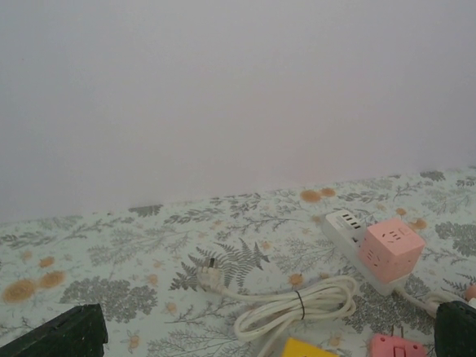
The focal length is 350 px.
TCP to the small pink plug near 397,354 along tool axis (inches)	9.2
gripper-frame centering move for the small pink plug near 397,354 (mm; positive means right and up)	(+161, -284)
